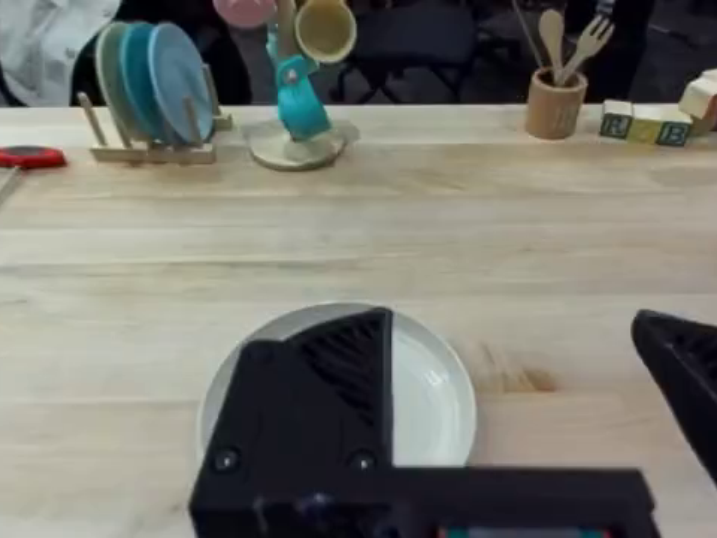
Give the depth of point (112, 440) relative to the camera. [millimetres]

357 millimetres

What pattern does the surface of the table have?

It has a pale wood grain with streaks running from side to side.

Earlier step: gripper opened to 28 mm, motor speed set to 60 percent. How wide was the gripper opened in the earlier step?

28 mm

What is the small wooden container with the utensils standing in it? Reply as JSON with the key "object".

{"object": "utensil holder"}

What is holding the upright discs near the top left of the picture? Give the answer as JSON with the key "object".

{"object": "wooden dish rack"}

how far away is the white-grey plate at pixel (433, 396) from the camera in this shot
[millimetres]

367 millimetres

